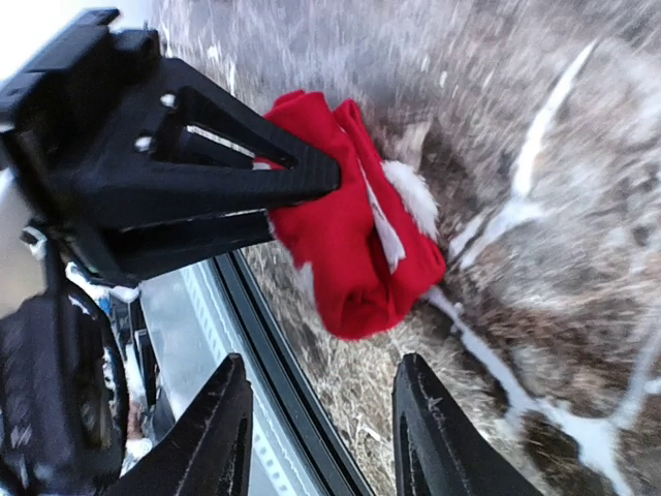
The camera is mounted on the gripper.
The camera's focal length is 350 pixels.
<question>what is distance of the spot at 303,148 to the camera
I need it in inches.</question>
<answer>Around 4.6 inches.</answer>
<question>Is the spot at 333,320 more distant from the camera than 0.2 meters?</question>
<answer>Nope.</answer>
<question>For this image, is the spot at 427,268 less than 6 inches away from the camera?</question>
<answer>Yep.</answer>
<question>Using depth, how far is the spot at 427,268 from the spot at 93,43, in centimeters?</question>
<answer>Around 12.2 centimeters.</answer>
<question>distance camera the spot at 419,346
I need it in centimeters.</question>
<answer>Around 11.5 centimeters.</answer>
